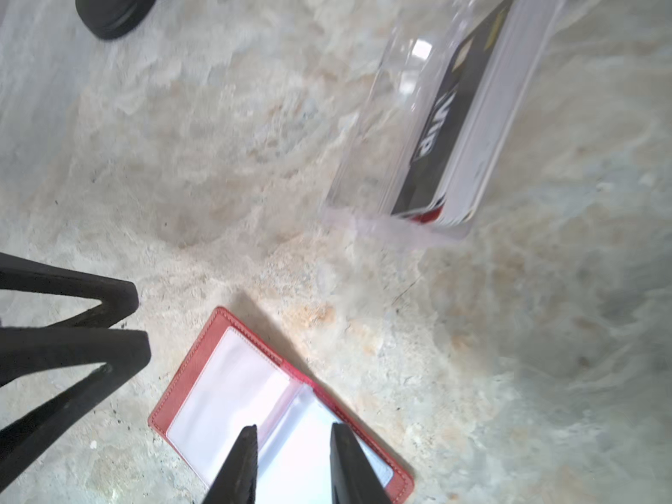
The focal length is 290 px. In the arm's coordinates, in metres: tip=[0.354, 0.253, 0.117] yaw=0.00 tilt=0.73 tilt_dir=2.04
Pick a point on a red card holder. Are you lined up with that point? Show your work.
Red card holder: at (223, 327)
Going straight down, the gripper lands at: (348, 387)
Error right in the picture ≈ -0.094 m
Error up in the picture ≈ 0.036 m
Picture right, in the arm's axes = (cos(yaw), sin(yaw)) = (cos(0.00), sin(0.00)) = (1.000, 0.000)
Picture up, in the arm's axes = (-sin(yaw), cos(yaw)) = (0.000, 1.000)
Move = error right × picture right + error up × picture up = -0.094 × (1.000, 0.000) + 0.036 × (0.000, 1.000) = (-0.094, 0.036) m
Goal = tip + move = (0.354, 0.253) + (-0.094, 0.036) = (0.260, 0.289) m
Length of the move = √((-0.094)² + 0.036²) = 0.101 m
Lined up (within 0.02 m)? 0.101 ≥ 0.02, so no
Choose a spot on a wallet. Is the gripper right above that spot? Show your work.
Wallet: at (235, 386)
Going straight down, the gripper lands at: (348, 387)
Error right in the picture ≈ -0.083 m
Error up in the picture ≈ -0.004 m
Picture right, in the arm's axes = (cos(yaw), sin(yaw)) = (cos(0.00), sin(0.00)) = (1.000, 0.000)
Picture up, in the arm's axes = (-sin(yaw), cos(yaw)) = (0.000, 1.000)
Move = error right × picture right + error up × picture up = -0.083 × (1.000, 0.000) + (-0.004) × (0.000, 1.000) = (-0.083, -0.004) m
Goal = tip + move = (0.354, 0.253) + (-0.083, -0.004) = (0.271, 0.249) m
Length of the move = √((-0.083)² + (-0.004)²) = 0.083 m
Lined up (within 0.02 m)? 0.083 ≥ 0.02, so no
